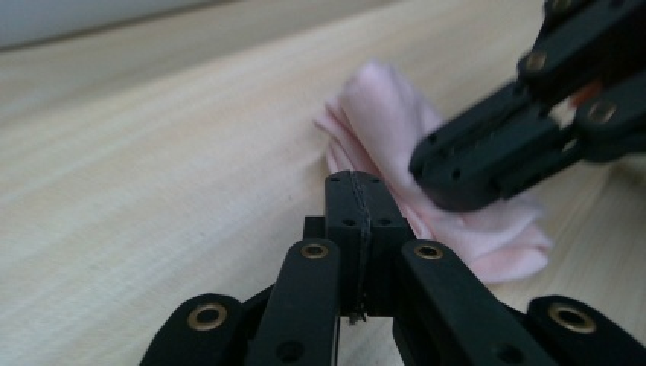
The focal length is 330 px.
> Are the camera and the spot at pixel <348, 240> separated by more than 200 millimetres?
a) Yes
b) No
b
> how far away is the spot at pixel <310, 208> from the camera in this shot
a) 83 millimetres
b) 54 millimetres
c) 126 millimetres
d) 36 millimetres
c
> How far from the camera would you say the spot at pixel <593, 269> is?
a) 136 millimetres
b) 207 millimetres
a
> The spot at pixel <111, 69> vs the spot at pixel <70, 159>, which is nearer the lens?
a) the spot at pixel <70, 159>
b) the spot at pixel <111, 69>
a
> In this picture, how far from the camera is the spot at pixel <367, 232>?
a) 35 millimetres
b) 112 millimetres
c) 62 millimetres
c
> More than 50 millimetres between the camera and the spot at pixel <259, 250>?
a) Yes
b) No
a
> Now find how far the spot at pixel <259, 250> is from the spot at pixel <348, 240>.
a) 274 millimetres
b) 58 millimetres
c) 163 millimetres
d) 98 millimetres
b
